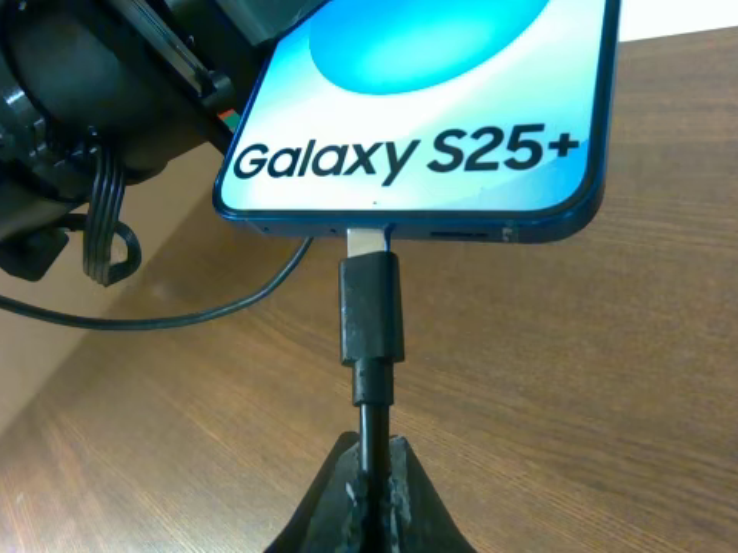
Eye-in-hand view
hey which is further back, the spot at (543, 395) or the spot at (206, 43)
The spot at (543, 395).
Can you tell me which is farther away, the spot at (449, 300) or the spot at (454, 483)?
The spot at (449, 300).
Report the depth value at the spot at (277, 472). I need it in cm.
39.3cm.
